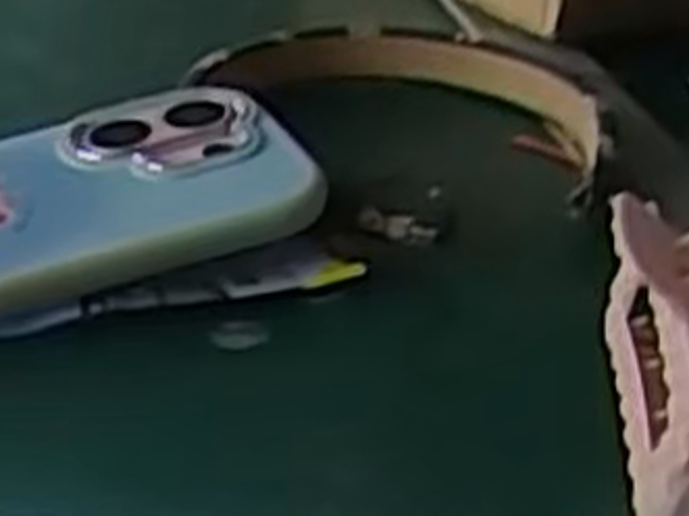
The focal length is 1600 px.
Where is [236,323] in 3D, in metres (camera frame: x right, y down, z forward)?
(-0.029, 0.017, 0.423)

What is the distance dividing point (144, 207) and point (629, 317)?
0.132 meters

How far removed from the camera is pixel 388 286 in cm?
44.4

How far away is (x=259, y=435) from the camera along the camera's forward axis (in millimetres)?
424

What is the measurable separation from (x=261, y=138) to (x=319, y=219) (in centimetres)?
3.4

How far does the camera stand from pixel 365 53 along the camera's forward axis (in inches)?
22.29

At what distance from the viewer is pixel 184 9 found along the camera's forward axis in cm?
72.5

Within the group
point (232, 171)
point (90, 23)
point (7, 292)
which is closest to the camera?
point (7, 292)

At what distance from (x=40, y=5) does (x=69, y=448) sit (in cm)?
35.6

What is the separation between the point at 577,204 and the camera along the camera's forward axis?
0.466 m

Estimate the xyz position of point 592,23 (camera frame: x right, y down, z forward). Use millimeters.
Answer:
(94, -89, 619)

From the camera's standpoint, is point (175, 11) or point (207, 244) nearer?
point (207, 244)

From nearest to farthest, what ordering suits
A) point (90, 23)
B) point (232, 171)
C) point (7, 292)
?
point (7, 292) → point (232, 171) → point (90, 23)

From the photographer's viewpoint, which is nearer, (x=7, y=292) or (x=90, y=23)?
(x=7, y=292)

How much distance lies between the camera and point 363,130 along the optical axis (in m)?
0.548

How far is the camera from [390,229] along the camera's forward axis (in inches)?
17.59

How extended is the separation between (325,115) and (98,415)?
173 millimetres

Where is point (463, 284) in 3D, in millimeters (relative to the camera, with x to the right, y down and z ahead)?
(32, 7, 441)

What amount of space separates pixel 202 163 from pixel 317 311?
2.14 inches

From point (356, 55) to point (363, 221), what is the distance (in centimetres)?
13.2

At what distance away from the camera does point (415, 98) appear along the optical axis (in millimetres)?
565

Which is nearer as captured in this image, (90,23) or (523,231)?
(523,231)

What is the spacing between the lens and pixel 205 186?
0.440m
